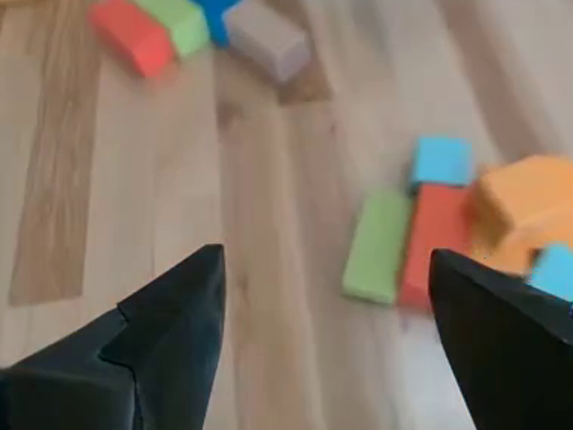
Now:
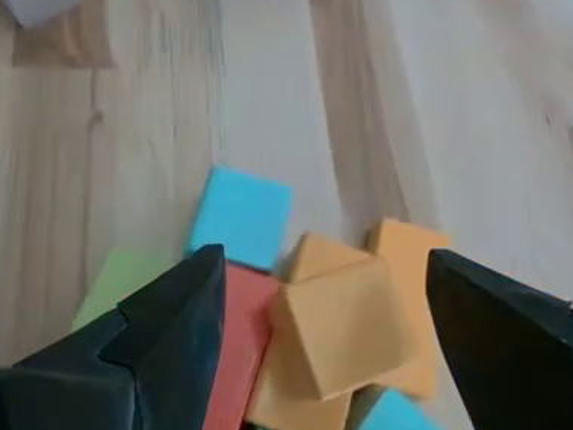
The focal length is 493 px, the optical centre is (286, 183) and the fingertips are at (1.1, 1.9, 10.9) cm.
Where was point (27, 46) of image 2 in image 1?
[284, 95]
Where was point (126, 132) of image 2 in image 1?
[351, 131]
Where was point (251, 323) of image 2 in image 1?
[458, 211]
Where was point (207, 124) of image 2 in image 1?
[400, 117]
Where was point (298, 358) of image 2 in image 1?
[496, 220]
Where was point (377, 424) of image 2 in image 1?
[550, 261]
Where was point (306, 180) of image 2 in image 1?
[469, 138]
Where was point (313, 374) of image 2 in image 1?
[509, 220]
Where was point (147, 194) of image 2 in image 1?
[373, 163]
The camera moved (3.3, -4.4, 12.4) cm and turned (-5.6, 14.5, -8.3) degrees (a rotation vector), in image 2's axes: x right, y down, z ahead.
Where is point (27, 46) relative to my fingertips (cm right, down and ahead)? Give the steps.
Match in image 1: (284, 95)
Lens distortion: small
With the camera's turn undone = (284, 95) rotated by (5.6, -14.5, 8.3) degrees = (173, 32)
Disparity in x = 173 - 27 = 146 px
Pixels from centre = 173 - 286 = -113 px
Depth = (focal length * move right - pixels from centre * move ahead) / disparity = (493 * 3.3 - (-113) * 12.4) / 146 = (1626.9 - (-1401.2)) / 146 = 3028.1 / 146 = 20.7 cm
Right of the camera = (x - centre x) * depth / focal length = (27 - 286) * 20.7 / 493 = -10.9 cm
Down from the camera = (y - centre y) * depth / focal length = (46 - 183) * 20.7 / 493 = -5.8 cm
From the fingertips = (right, down, depth) - fingertips = (-10.9, -5.8, 20.7) - (1.1, 1.9, 10.9) = (-12.0, -7.7, 9.8) cm
Would closing now pinch that exact spot? no
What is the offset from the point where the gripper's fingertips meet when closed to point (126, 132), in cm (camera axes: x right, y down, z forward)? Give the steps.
Match in image 1: (351, 131)
Lens distortion: small
With the camera's turn undone = (351, 131) rotated by (5.6, -14.5, 8.3) degrees = (236, 83)
Disparity in x = 236 - 126 = 110 px
Pixels from centre = 236 - 286 = -50 px
Depth = (focal length * move right - pixels from centre * move ahead) / disparity = (493 * 3.3 - (-50) * 12.4) / 110 = (1626.9 - (-620)) / 110 = 2246.9 / 110 = 20.4 cm
Right of the camera = (x - centre x) * depth / focal length = (126 - 286) * 20.4 / 493 = -6.6 cm
Down from the camera = (y - centre y) * depth / focal length = (132 - 183) * 20.4 / 493 = -2.1 cm
From the fingertips = (right, down, depth) - fingertips = (-6.6, -2.1, 20.4) - (1.1, 1.9, 10.9) = (-7.7, -4.0, 9.5) cm
Would closing now pinch that exact spot? no
